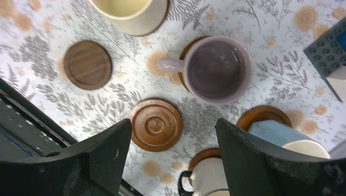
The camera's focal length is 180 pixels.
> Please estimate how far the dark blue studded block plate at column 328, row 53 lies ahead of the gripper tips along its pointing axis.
17.4 centimetres.
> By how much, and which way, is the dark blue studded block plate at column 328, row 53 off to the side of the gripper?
Right by 26.7 centimetres.
